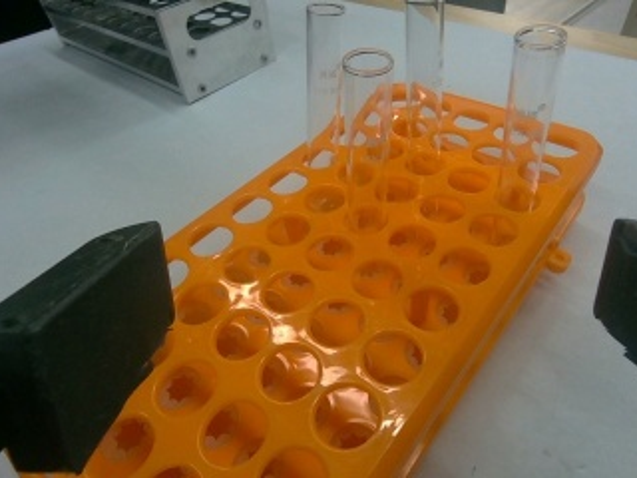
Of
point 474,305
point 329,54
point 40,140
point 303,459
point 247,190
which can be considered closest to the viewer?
point 303,459

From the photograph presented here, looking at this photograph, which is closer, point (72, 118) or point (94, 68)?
point (72, 118)

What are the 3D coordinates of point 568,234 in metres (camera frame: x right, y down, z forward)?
(0.132, -0.003, 0.219)

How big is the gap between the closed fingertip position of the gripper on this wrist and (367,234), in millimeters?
60

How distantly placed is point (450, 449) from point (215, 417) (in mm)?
87

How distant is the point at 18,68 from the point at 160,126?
0.765 ft

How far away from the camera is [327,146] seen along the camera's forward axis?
0.204 m

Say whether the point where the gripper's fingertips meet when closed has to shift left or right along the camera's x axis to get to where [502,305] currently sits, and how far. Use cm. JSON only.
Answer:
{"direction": "right", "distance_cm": 4.5}

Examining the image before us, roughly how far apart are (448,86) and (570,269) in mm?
198

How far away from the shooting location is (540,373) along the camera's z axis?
6.69 inches

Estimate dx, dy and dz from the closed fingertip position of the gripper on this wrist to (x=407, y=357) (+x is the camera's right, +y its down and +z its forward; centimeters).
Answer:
(1.1, 3.1, 2.4)

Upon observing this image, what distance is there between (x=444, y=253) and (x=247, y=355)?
79mm

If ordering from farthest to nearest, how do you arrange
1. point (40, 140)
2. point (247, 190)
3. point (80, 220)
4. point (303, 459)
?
1. point (40, 140)
2. point (80, 220)
3. point (247, 190)
4. point (303, 459)

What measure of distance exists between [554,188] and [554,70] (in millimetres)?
62

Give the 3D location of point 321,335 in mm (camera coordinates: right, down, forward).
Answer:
(1, 32, 145)

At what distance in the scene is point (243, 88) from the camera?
15.01 inches

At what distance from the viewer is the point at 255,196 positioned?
0.195 meters

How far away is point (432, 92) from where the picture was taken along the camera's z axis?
174mm

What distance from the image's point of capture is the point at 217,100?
0.371 m

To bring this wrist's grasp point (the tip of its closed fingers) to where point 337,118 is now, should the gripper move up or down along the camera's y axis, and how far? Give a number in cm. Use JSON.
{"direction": "up", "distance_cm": 5.9}

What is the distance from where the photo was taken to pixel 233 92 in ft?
1.237

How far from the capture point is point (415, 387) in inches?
4.86

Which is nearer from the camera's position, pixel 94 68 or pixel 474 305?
pixel 474 305

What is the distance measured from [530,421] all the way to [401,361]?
0.067m

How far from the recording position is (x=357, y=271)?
158 mm

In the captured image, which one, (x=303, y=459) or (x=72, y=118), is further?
(x=72, y=118)

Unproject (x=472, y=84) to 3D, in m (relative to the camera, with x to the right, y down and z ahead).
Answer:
(0.125, -0.125, 0.341)
